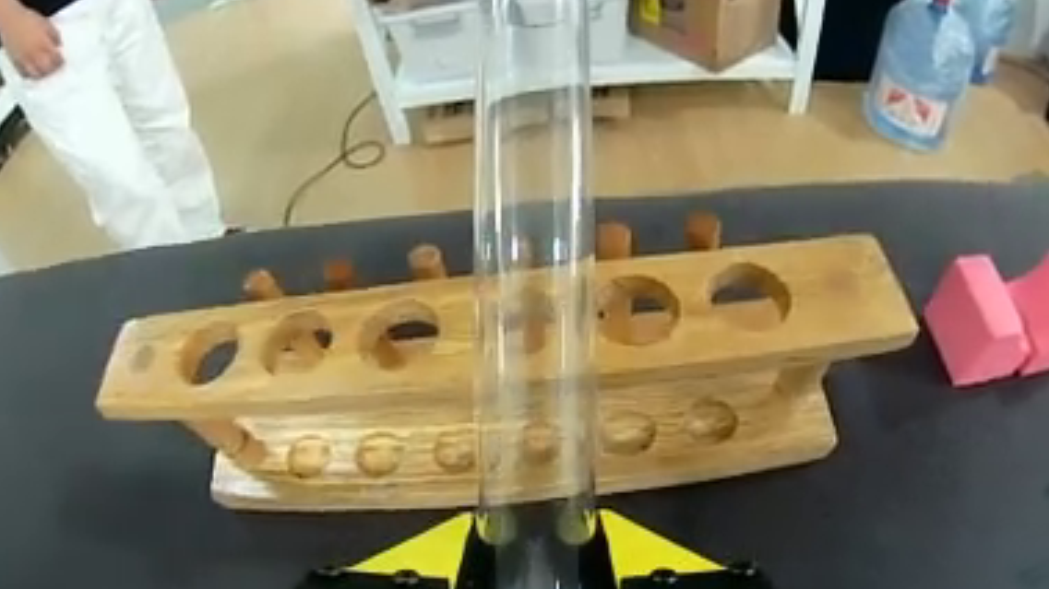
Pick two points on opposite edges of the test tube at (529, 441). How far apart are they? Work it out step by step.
Real span: about 2.0 cm
Opposite edges: (480, 441), (593, 441)
Apparent span = 593 - 480 = 113 px
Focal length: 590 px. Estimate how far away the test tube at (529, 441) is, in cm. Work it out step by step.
Distance from the camera = focal length * real span / apparent span = 590 * 2.0 / 113 = 10.4 cm
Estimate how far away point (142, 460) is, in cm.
21.7
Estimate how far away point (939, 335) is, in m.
0.218
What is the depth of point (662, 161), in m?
1.433
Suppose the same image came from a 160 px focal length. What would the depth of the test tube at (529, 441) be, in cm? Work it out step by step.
Distance from the camera = focal length * real span / apparent span = 160 * 2.0 / 113 = 2.8 cm
